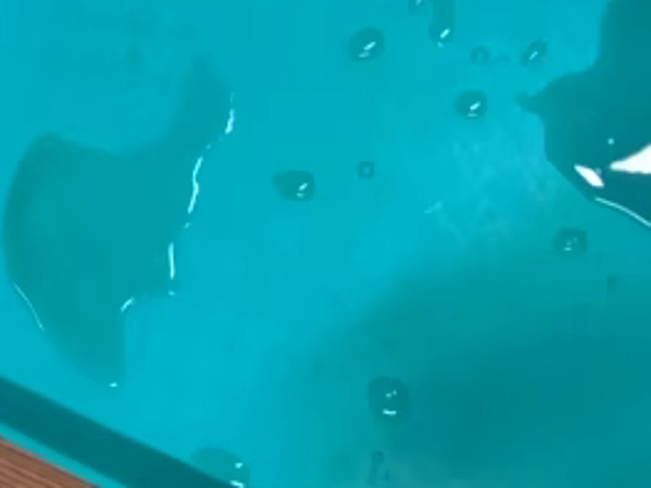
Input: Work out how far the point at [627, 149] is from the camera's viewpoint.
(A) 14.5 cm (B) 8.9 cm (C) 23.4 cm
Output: C
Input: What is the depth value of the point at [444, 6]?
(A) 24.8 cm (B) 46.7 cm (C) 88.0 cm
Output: A
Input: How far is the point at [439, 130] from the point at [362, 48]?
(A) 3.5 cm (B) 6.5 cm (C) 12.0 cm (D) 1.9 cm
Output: A
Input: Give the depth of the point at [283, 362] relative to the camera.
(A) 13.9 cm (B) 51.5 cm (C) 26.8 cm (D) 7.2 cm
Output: C
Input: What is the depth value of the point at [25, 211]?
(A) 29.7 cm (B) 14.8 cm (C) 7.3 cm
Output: A
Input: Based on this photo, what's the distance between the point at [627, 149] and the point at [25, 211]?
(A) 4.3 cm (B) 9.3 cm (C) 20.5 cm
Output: C
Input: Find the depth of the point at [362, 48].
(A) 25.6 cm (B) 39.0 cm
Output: A
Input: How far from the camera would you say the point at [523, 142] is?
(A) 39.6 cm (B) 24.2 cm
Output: B
